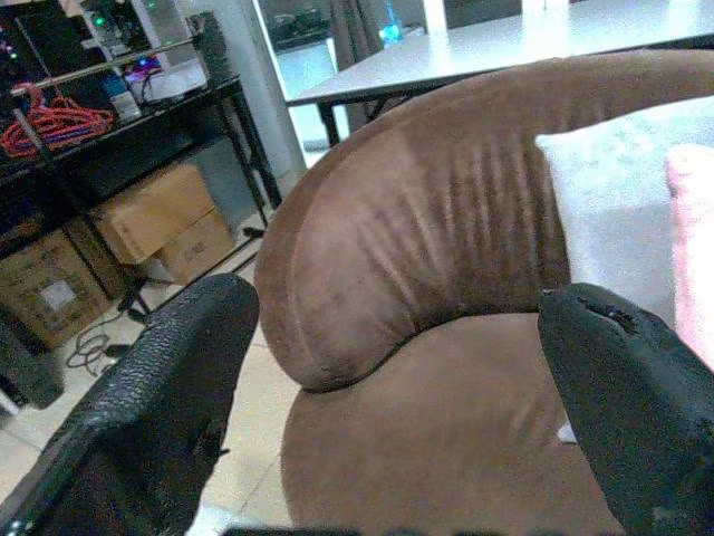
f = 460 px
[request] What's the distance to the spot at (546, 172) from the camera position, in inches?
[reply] Its depth is about 26.8 inches.
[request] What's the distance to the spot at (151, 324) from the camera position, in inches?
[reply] Its depth is about 2.9 inches.
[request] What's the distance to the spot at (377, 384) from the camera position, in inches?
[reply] Its depth is about 27.9 inches.
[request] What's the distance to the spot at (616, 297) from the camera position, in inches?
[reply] Its depth is about 3.3 inches.
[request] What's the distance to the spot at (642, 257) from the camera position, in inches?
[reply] Its depth is about 19.7 inches.
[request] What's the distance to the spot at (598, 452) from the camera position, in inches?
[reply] Its depth is about 3.2 inches.
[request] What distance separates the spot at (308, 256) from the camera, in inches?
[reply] I'd say 26.3 inches.
